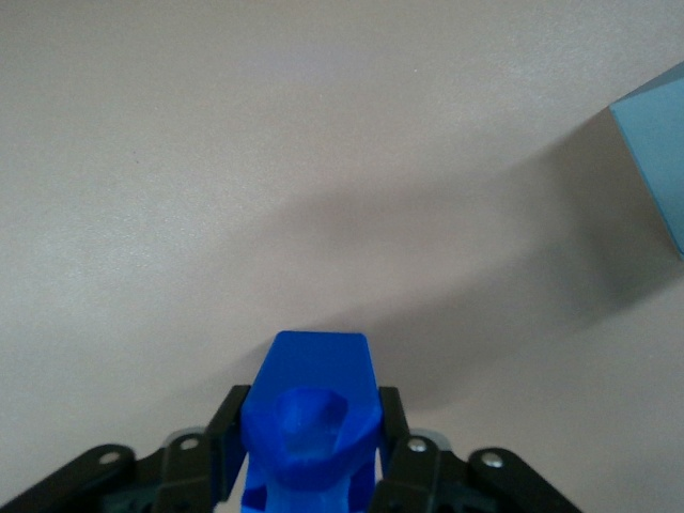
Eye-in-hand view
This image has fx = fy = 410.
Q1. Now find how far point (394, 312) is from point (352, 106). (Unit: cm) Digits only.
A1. 10.4

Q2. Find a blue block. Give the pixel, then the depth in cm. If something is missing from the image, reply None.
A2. (313, 422), 13.5 cm

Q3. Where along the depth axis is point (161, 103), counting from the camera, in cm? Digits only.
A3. 19.5

